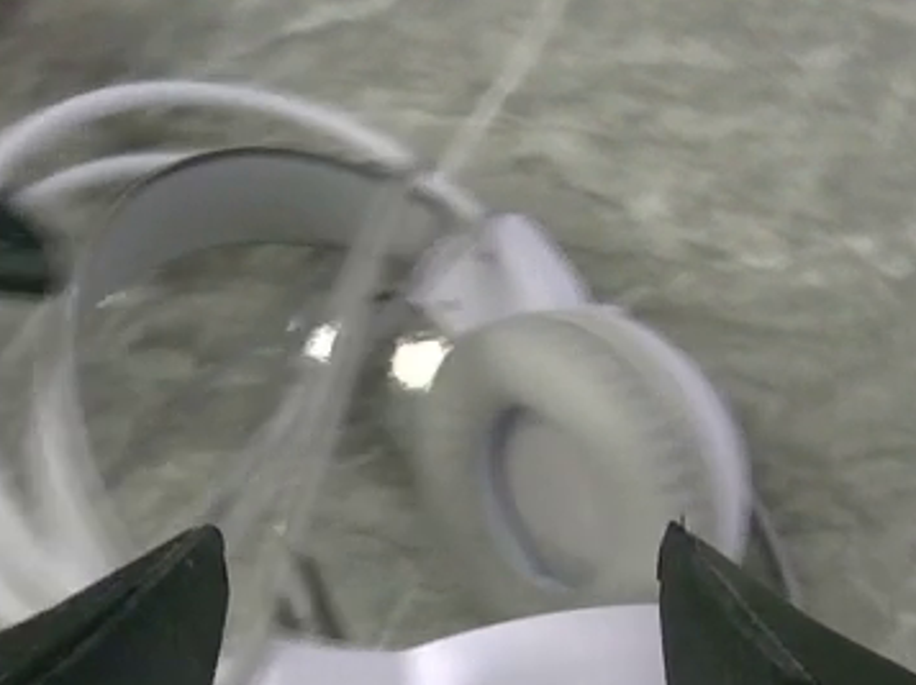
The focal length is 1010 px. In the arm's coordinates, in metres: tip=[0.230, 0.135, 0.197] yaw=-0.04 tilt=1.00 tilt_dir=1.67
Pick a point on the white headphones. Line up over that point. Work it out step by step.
White headphones: at (552, 427)
Going straight down, the gripper lands at: (562, 547)
Gap right in the image ~ 0.001 m
Gap up in the image ~ 0.030 m
Image right, in the arm's axes = (cos(yaw), sin(yaw)) = (cos(-0.04), sin(-0.04)) = (0.999, -0.040)
Image up, in the arm's axes = (-sin(yaw), cos(yaw)) = (0.040, 0.999)
Move = gap right * image right + gap up * image up = 0.001 * (0.999, -0.040) + 0.030 * (0.040, 0.999) = (0.002, 0.030) m
Goal = tip + move = (0.230, 0.135) + (0.002, 0.030) = (0.232, 0.165) m
Distance to move = sqrt(0.002**2 + 0.030**2) = 0.030 m
Already lined up (within 0.02 m)? 0.030 >= 0.02, so no
